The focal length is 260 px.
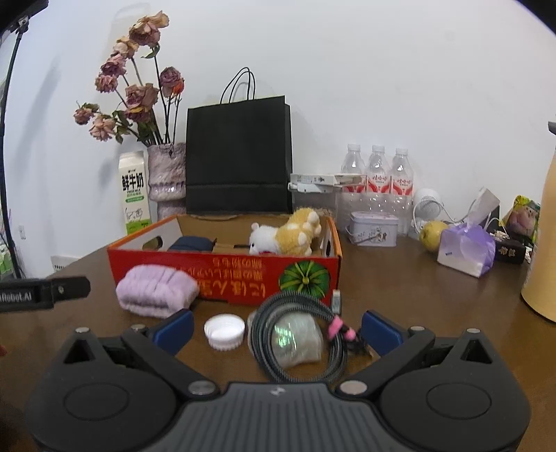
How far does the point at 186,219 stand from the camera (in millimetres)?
528

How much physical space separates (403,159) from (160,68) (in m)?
0.767

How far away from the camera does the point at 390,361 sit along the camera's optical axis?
2.61 inches

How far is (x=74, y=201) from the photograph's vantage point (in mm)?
815

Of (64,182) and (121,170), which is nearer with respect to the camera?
(121,170)

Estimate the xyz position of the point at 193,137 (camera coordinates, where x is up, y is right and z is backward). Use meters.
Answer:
(0.274, -0.208, -0.559)

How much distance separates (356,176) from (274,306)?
0.402 metres

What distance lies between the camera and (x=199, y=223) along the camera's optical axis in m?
0.529

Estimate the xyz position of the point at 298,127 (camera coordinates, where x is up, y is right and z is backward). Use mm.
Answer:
(318, 49, -612)

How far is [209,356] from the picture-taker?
22.7cm

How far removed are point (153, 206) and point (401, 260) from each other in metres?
0.661

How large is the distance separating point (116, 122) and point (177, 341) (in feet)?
2.219

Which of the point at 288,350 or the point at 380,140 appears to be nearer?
the point at 288,350

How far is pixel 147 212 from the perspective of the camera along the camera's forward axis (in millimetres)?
612

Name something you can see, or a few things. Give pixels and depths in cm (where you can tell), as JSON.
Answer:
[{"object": "purple tissue pack", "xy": [466, 252], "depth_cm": 38.0}, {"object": "coiled grey braided cable", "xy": [302, 334]}, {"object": "white bottle cap", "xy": [225, 330], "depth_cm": 24.3}, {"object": "yellowish apple", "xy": [433, 235], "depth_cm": 46.3}, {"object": "plush toy", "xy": [287, 235], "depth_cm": 42.4}, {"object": "dark navy pouch", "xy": [191, 243], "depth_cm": 41.8}]

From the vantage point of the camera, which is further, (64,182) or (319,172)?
(64,182)

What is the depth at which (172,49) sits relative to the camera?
574 mm

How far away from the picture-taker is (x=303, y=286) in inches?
11.57
